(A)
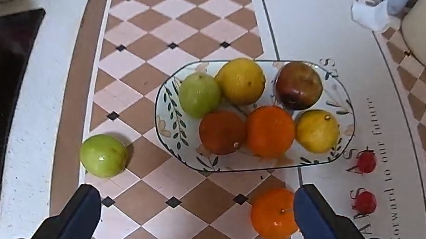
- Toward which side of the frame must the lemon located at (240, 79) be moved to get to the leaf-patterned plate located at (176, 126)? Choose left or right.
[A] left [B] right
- A
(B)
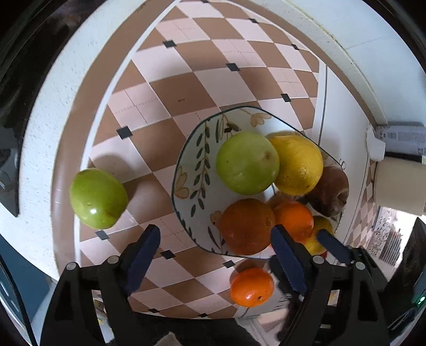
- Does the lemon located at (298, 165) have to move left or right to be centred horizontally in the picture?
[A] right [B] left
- B
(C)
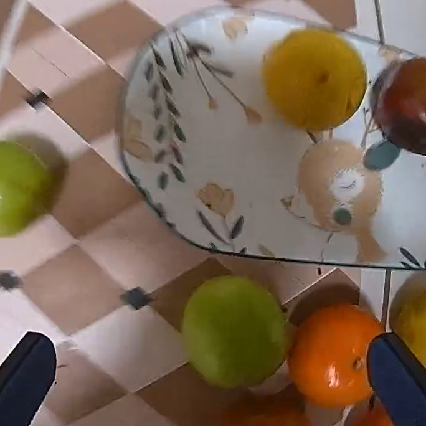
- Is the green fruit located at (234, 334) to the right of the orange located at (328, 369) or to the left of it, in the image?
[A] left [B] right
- A
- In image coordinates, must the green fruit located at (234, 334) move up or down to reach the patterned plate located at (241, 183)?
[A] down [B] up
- B
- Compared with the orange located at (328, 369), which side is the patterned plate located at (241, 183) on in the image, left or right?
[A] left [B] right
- A
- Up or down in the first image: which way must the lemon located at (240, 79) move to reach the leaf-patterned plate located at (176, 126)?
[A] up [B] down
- B
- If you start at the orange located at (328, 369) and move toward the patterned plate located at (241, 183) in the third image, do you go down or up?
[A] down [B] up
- B
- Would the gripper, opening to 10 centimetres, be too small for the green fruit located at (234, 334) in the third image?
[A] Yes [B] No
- B
